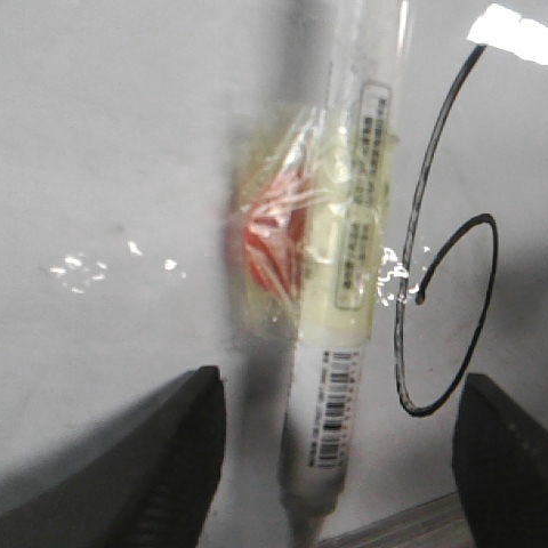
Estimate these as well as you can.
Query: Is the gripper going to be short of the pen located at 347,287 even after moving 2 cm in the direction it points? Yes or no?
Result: no
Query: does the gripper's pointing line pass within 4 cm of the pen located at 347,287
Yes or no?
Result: yes
